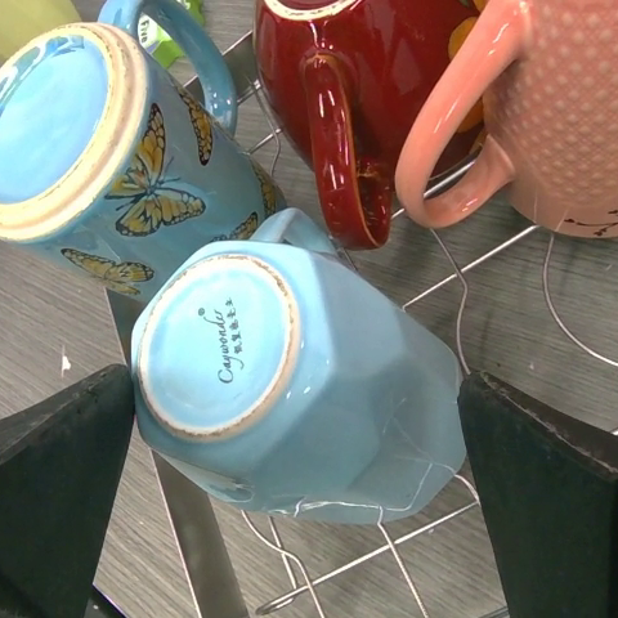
Passing an item from the spot of the light blue mug at (110, 174) to the spot of the dark red mug at (352, 54), which image direction does it move: left or right?
Right.
Suppose the image is mirrored top-to-bottom; is the light blue mug at (110, 174) then positioned lower in it than the dark red mug at (352, 54)?
No.
If the camera pans steadily, which direction, left or right, makes the light blue mug at (110, 174) drop out of view soonest?
Right.
In a swap of the pale pink mug at (603, 76) and the dark red mug at (352, 54), is the pale pink mug at (603, 76)'s trip across the image toward the left or right?
Left.
